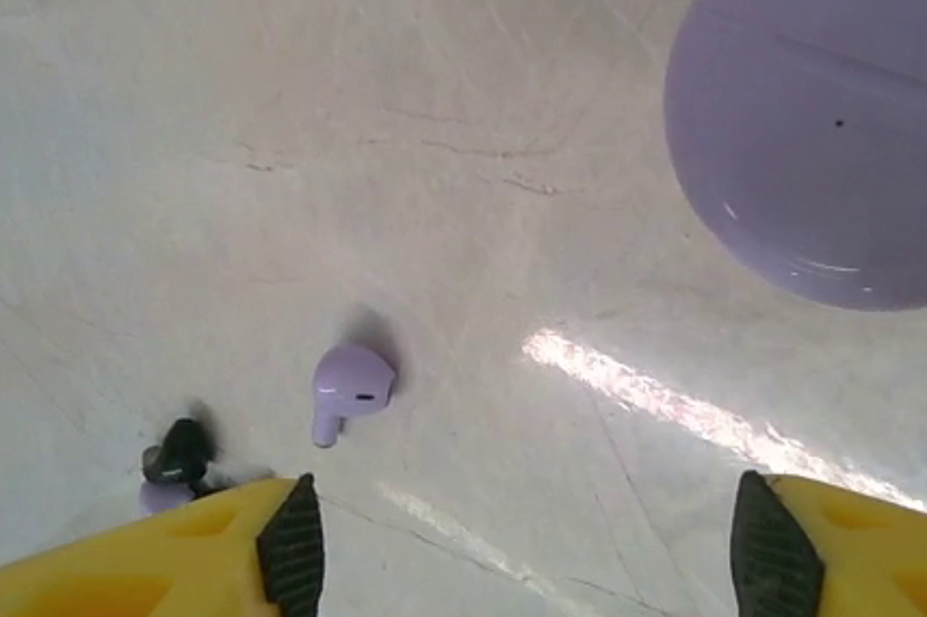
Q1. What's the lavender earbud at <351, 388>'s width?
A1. approx. 19 mm

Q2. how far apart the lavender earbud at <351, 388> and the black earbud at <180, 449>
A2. approx. 76 mm

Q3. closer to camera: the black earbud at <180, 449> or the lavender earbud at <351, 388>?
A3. the lavender earbud

